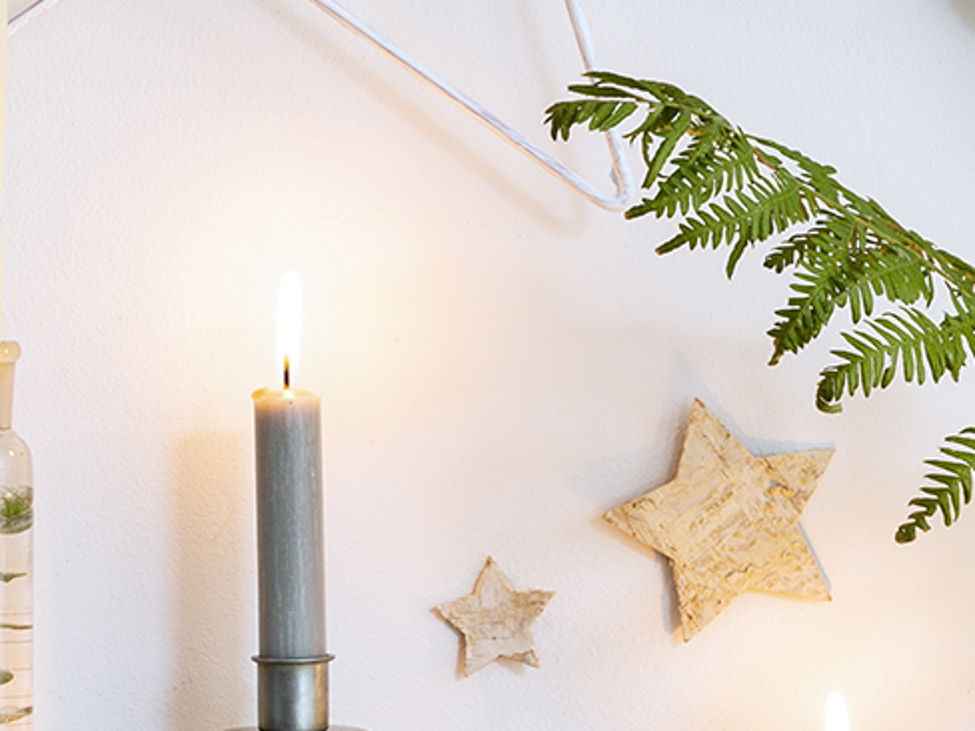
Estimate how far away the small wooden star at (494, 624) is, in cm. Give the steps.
Opposite edges: (492, 557), (492, 662)
True size ≈ 3.7 cm
Size in pixels = 662 - 557 = 105 px
Focal length ≈ 2760 px
Depth = focal length × true size / size in pixels = 2760 × 3.7 / 105 = 97.3 cm
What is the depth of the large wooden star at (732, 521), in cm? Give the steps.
Opposite edges: (695, 401), (695, 633)
True size ≈ 8.2 cm
Size in pixels = 633 - 401 = 232 px
Depth = focal length × true size / size in pixels = 2760 × 8.2 / 232 = 97.6 cm
